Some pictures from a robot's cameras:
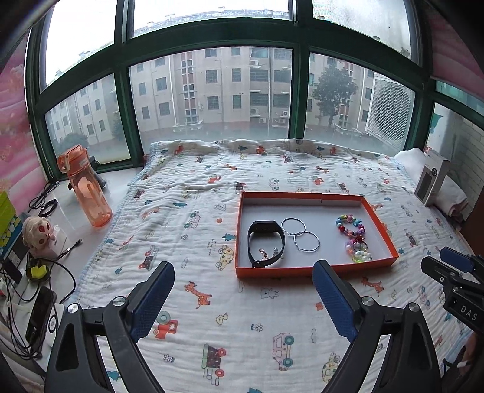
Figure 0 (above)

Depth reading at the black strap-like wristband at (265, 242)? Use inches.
around 13.2 in
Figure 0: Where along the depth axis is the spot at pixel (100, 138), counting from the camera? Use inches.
around 23.0 in
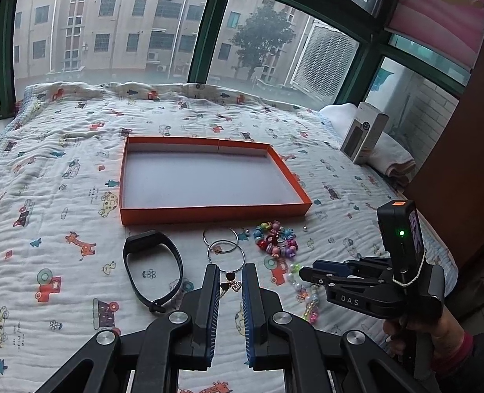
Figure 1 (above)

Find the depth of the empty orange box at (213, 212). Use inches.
around 13.3 in
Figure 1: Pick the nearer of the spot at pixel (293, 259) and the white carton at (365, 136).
the spot at pixel (293, 259)
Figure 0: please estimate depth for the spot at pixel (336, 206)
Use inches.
around 16.1 in
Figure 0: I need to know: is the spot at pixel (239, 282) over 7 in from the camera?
yes
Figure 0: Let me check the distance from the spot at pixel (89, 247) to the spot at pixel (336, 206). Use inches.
around 24.0 in
